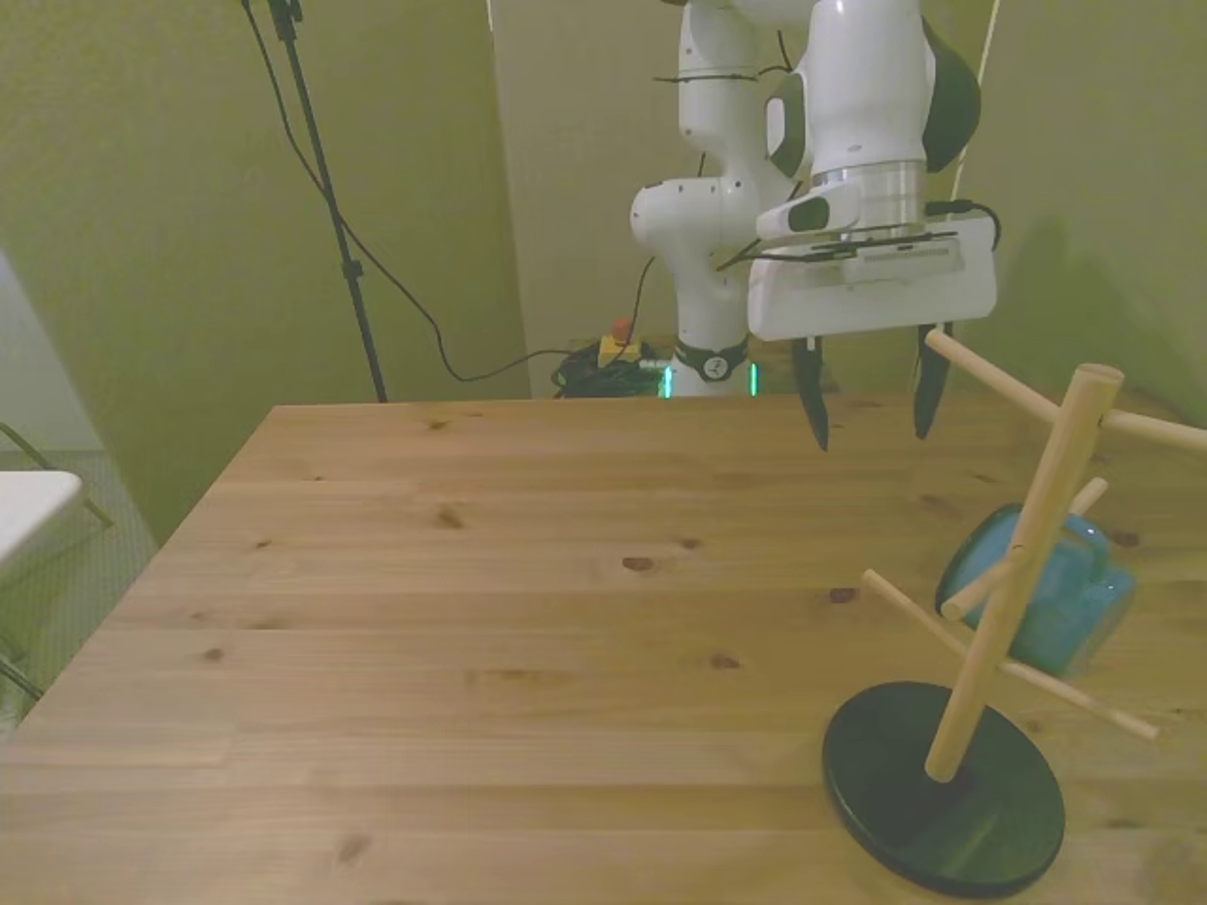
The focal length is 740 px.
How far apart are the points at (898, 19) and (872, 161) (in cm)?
9.5
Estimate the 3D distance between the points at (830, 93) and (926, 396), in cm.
25.4
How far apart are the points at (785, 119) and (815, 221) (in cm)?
10.8
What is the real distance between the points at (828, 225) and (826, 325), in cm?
7.9
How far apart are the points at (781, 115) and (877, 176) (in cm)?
11.2
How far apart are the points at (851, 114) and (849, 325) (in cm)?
15.7
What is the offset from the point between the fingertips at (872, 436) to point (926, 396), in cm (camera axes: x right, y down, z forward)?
3.9, -3.3, -1.8
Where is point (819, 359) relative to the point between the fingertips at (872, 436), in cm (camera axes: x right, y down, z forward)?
-5.4, -6.3, -2.9
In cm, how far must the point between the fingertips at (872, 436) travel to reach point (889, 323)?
10.0
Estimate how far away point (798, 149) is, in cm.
61.1
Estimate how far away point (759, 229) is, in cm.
59.8
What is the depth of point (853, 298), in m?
0.595
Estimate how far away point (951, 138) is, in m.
0.629
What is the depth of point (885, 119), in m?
0.541
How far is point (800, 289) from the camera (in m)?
0.592
